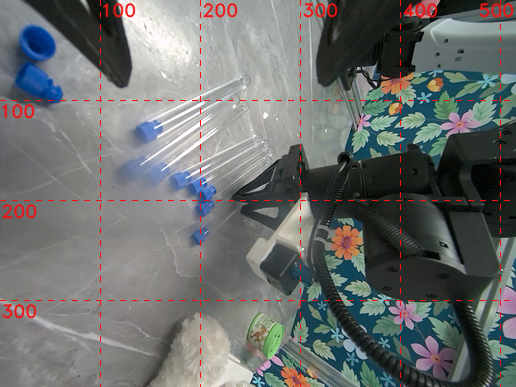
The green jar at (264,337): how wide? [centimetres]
6.9 cm.
